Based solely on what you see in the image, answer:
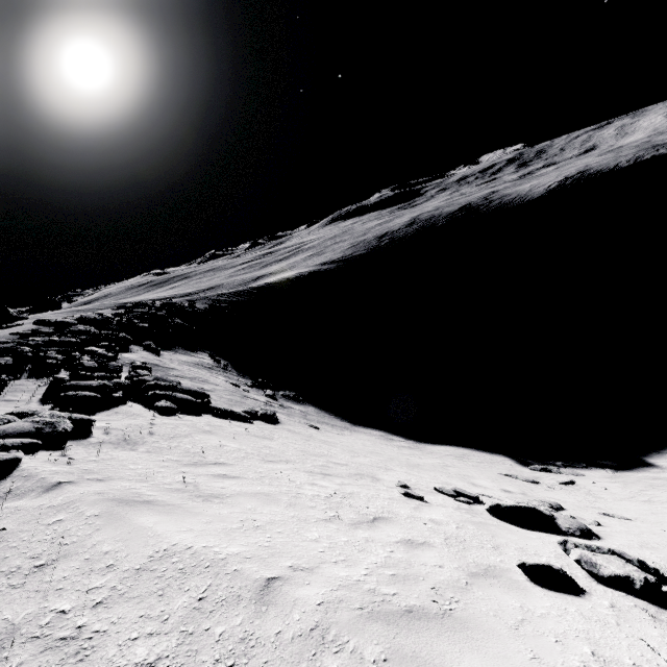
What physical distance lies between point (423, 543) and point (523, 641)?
2475mm

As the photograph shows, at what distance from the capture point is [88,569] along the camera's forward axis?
3.76 m

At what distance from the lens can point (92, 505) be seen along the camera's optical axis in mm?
4879

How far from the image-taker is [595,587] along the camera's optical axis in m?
5.08

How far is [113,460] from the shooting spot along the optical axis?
715cm

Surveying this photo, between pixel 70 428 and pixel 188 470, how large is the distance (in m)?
3.11

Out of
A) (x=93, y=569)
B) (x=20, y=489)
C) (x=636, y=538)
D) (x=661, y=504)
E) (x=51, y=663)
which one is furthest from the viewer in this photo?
(x=661, y=504)

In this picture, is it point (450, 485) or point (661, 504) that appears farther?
point (661, 504)

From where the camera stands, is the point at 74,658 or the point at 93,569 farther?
the point at 93,569

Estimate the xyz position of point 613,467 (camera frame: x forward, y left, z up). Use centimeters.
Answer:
(1923, -1614, -772)

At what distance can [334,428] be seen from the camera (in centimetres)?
1964

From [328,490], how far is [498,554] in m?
3.67

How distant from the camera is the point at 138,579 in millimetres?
3633

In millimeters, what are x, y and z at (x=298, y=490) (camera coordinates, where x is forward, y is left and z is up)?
(7496, 785, -3526)

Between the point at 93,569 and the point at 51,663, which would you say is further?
the point at 93,569

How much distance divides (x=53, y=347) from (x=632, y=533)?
24.6m

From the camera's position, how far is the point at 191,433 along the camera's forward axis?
10398 millimetres

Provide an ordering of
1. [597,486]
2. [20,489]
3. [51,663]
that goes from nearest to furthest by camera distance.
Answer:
[51,663]
[20,489]
[597,486]

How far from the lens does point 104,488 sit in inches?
219

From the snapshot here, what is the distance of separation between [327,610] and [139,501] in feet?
11.7

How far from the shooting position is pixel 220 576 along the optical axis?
3.69m

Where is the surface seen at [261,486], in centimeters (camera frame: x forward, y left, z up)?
(727, 158, -333)

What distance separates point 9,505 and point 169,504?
2169 millimetres
